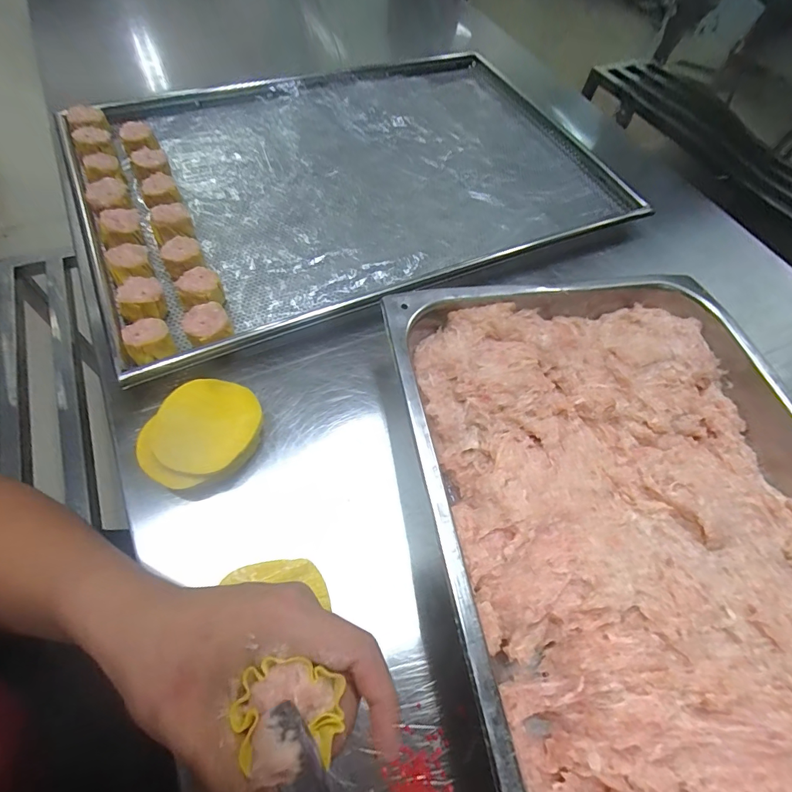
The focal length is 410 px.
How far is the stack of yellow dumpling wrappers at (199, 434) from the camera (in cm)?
32.8
